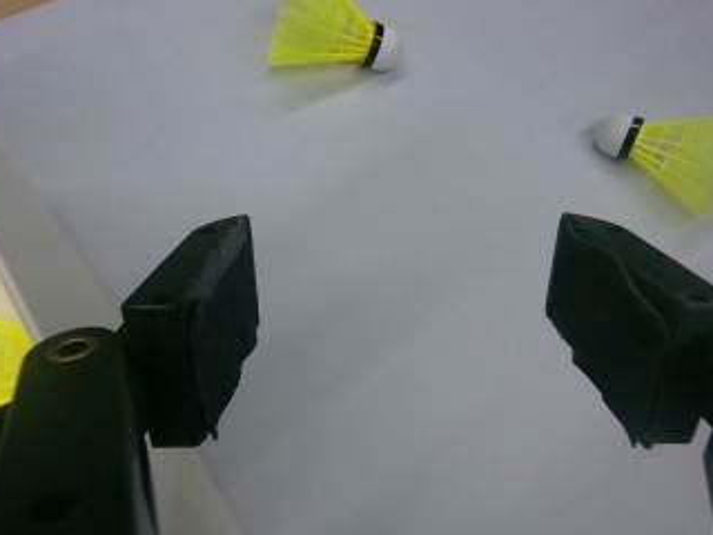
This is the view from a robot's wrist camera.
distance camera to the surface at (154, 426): 3 in
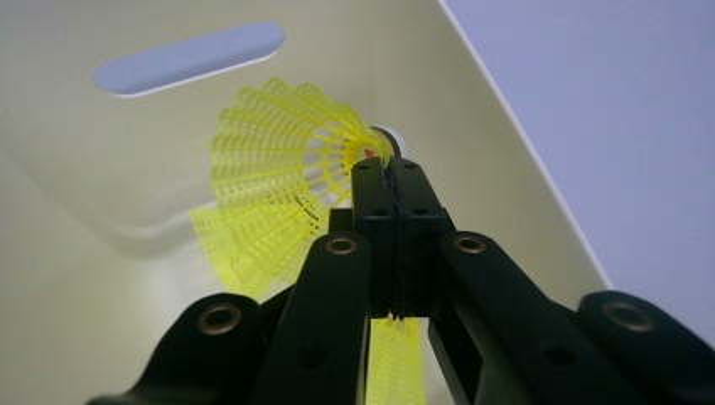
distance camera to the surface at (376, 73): 8 in
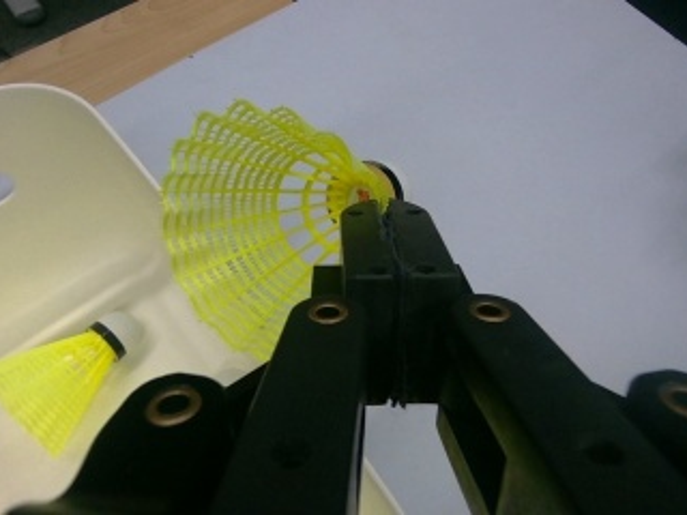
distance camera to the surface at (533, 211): 15 in
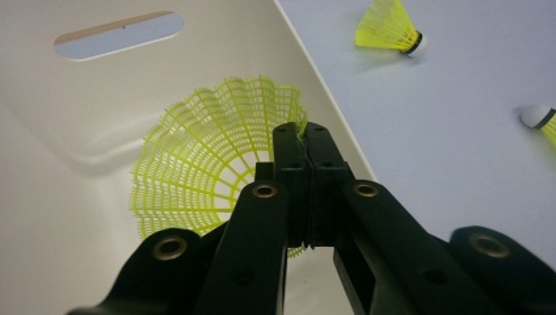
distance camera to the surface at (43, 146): 9 in
